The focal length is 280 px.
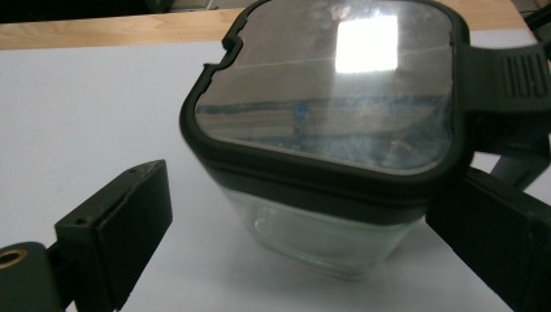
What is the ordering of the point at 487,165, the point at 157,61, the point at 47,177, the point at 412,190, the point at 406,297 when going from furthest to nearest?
1. the point at 157,61
2. the point at 47,177
3. the point at 487,165
4. the point at 406,297
5. the point at 412,190

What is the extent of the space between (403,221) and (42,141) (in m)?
0.25

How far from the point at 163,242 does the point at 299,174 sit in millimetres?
113

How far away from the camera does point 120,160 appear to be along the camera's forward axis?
18.7cm

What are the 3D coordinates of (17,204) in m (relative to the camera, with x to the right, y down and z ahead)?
(-0.163, 0.031, 0.178)

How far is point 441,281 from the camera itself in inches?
4.93

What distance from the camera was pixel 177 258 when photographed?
14.6cm

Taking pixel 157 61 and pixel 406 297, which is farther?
pixel 157 61

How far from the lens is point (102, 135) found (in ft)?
0.66

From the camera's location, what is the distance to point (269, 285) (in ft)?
0.44

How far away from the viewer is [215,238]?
15.0 centimetres

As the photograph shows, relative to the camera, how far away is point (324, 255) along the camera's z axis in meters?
0.13

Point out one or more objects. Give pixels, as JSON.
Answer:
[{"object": "lidded glass container", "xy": [324, 150]}]

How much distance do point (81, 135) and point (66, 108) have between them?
0.04m

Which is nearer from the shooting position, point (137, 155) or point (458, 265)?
point (458, 265)

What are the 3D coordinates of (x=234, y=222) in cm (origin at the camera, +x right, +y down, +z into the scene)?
(-2.2, 3.6, 15.3)

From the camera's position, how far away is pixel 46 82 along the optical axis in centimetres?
24.6

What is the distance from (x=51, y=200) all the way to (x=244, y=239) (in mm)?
129
